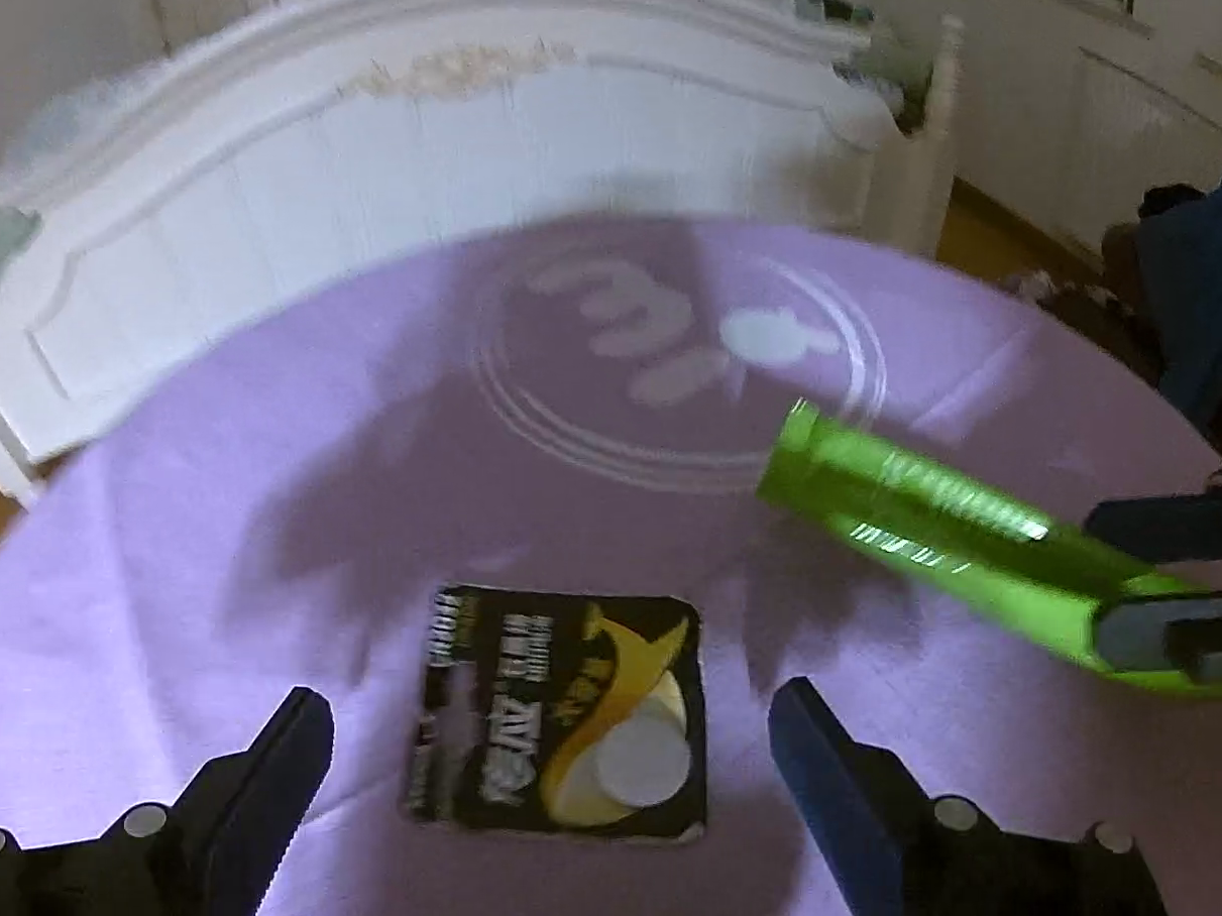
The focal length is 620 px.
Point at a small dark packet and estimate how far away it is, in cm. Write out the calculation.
Pixel: (561, 715)
Edge pixels: (422, 706), (704, 722)
Size in the image = √((704 - 422)² + (722 - 706)²) = 282 px
Physical size ≈ 6.1 cm
Distance = focal length × physical size / size in the image = 620 × 6.1 / 282 = 13.4 cm
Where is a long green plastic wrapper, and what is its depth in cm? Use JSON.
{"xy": [897, 505], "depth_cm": 13.1}
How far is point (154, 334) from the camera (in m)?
0.80
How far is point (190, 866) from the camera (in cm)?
6.0
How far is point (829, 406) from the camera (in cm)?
18.4
